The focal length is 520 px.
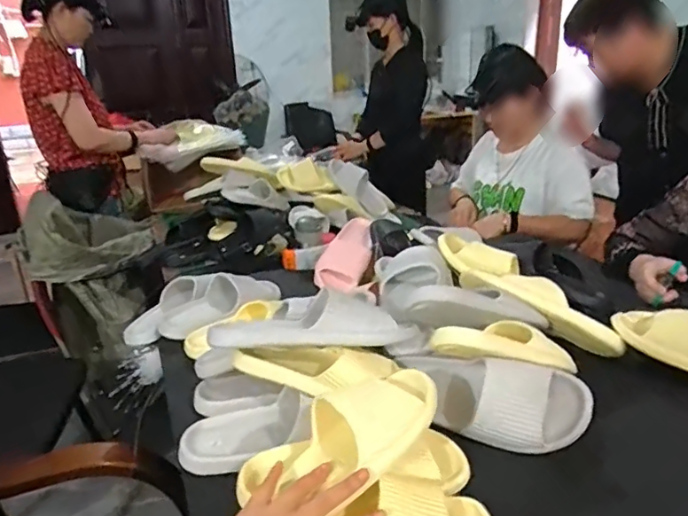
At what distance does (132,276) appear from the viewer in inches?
69.06

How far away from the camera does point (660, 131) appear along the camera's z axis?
1355 millimetres

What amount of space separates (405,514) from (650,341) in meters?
0.494

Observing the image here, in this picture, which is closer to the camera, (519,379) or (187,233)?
(519,379)

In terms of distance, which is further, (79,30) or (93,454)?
(79,30)

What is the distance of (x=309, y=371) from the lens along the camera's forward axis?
27.43 inches

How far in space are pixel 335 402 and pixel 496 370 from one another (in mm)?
213

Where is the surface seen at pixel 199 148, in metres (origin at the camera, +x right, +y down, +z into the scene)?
(-0.603, -0.455, 2.173)

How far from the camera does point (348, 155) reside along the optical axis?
7.808ft

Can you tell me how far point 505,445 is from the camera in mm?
638

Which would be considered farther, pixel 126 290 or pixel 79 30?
pixel 79 30

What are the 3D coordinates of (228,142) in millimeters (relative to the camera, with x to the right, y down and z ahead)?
(-486, -486, 2197)

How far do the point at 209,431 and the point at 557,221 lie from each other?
48.55 inches

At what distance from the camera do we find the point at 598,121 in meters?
1.519

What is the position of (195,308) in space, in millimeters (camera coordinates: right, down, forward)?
(-282, 97, 994)

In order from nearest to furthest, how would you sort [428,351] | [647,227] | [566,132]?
[428,351] < [647,227] < [566,132]

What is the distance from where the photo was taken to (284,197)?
1.800 meters

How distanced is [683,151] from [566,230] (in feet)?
1.174

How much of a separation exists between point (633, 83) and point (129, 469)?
152.4 centimetres

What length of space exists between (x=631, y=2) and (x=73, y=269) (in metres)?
1.768

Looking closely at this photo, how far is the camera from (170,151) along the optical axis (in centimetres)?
207.7

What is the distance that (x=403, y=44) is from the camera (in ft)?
7.626

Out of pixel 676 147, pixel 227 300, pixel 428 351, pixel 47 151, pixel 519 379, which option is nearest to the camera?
pixel 519 379
